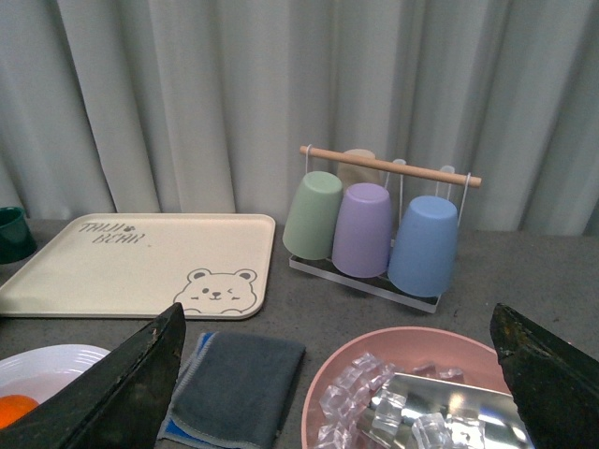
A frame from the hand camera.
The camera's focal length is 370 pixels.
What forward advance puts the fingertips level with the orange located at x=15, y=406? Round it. 14 cm
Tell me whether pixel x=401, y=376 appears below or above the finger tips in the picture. below
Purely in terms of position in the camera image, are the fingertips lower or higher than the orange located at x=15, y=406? higher
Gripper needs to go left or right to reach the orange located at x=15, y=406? left
